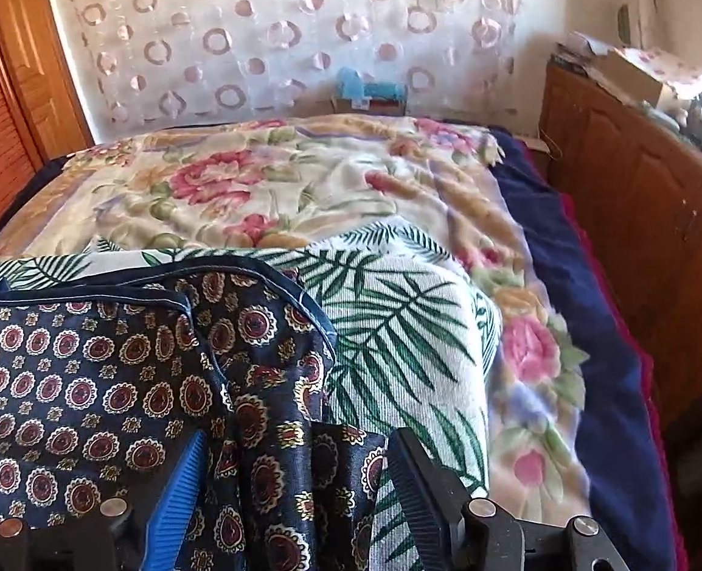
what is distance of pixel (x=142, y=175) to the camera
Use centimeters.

Approximately 98.5 centimeters.

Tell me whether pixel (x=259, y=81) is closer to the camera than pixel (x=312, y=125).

No.

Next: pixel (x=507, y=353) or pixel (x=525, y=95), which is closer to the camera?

Pixel (x=507, y=353).

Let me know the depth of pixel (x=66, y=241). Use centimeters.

Approximately 74.5 centimeters.

